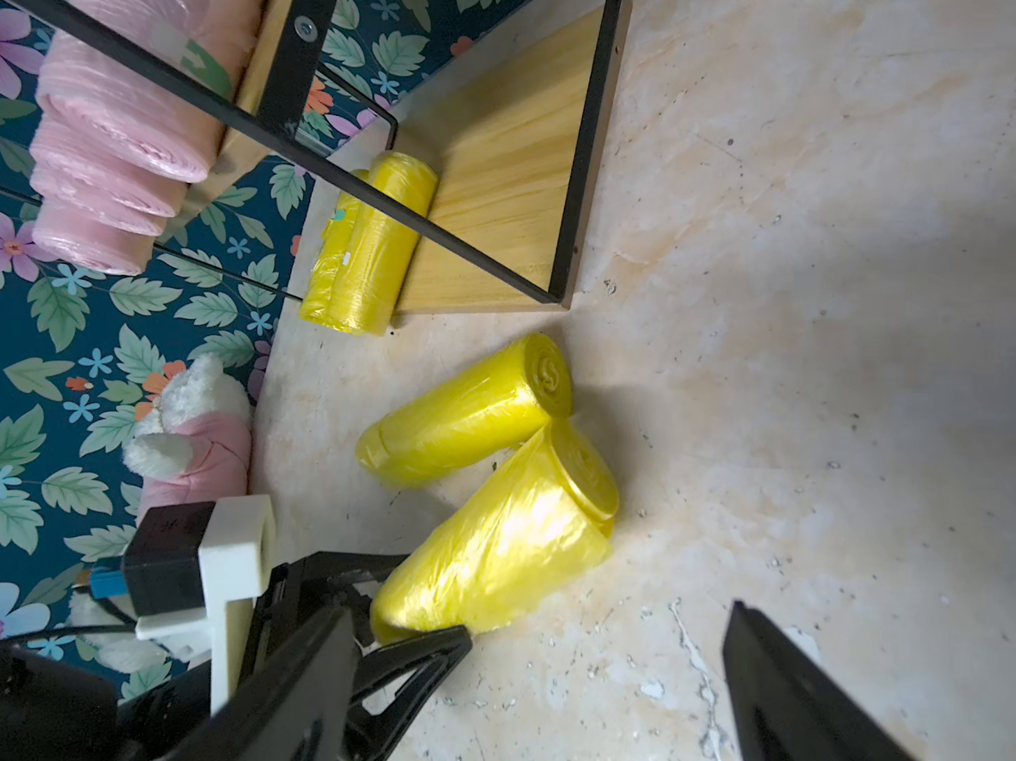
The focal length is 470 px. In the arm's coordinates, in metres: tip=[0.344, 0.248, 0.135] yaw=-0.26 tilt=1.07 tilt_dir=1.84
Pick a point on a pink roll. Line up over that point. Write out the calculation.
Pink roll: pixel (63, 149)
Going straight down, the gripper lands at: (751, 611)
Error right in the picture ≈ -0.162 m
Error up in the picture ≈ 0.159 m
Picture right, in the arm's axes = (cos(yaw), sin(yaw)) = (cos(-0.26), sin(-0.26)) = (0.966, -0.257)
Picture up, in the arm's axes = (-sin(yaw), cos(yaw)) = (0.257, 0.966)
Move = error right × picture right + error up × picture up = -0.162 × (0.966, -0.257) + 0.159 × (0.257, 0.966) = (-0.116, 0.195) m
Goal = tip + move = (0.344, 0.248) + (-0.116, 0.195) = (0.228, 0.443) m
Distance to move = √((-0.116)² + 0.195²) = 0.227 m
Already lined up (within 0.02 m)? 0.227 ≥ 0.02, so no
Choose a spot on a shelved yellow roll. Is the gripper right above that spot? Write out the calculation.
Shelved yellow roll: pixel (370, 275)
Going straight down, the gripper lands at: (751, 611)
Error right in the picture ≈ -0.232 m
Error up in the picture ≈ 0.217 m
Picture right, in the arm's axes = (cos(yaw), sin(yaw)) = (cos(-0.26), sin(-0.26)) = (0.966, -0.257)
Picture up, in the arm's axes = (-sin(yaw), cos(yaw)) = (0.257, 0.966)
Move = error right × picture right + error up × picture up = -0.232 × (0.966, -0.257) + 0.217 × (0.257, 0.966) = (-0.168, 0.269) m
Goal = tip + move = (0.344, 0.248) + (-0.168, 0.269) = (0.176, 0.517) m
Distance to move = √((-0.168)² + 0.269²) = 0.317 m
Lined up (within 0.02 m)? 0.317 ≥ 0.02, so no
